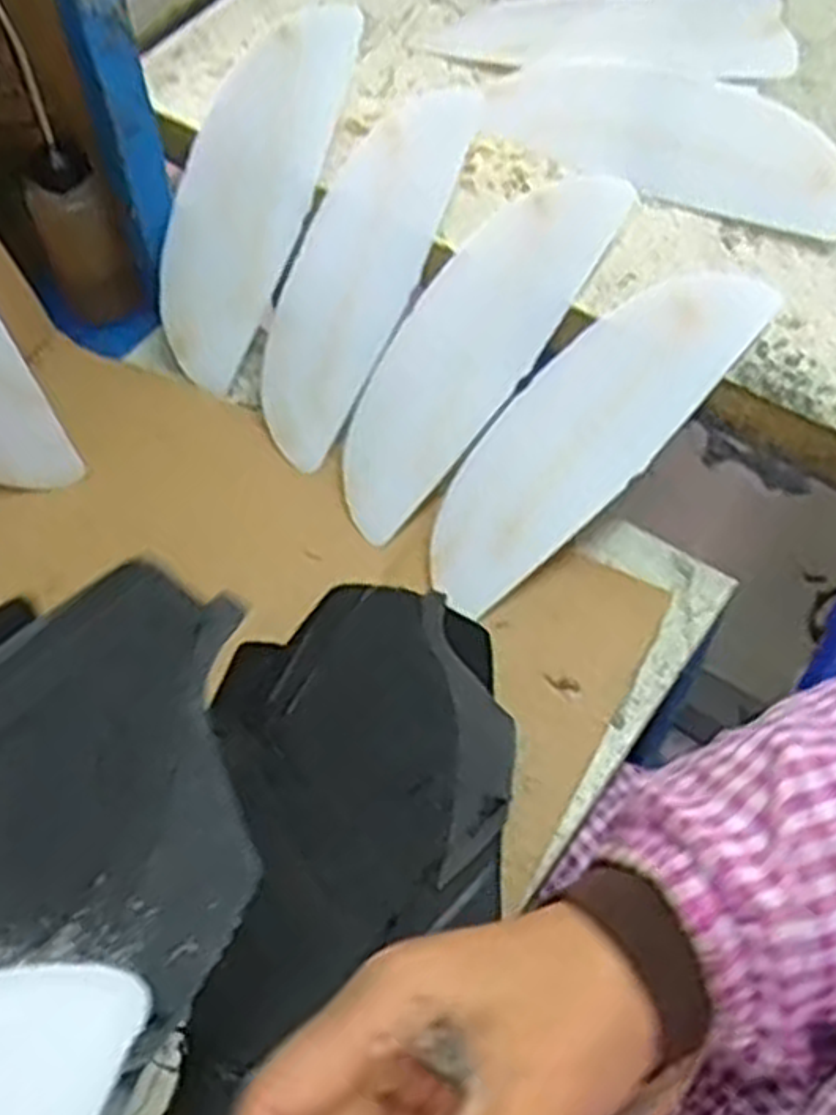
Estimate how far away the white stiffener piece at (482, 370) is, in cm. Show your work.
Endpoints: (610, 178), (351, 521)
Physical size: about 22.8 cm
Apparent size = sqrt((610 - 351)^2 + (521 - 178)^2) = 430 px
Focal length: about 1080 px
Distance = focal length * physical size / apparent size = 1080 * 22.8 / 430 = 57.3 cm
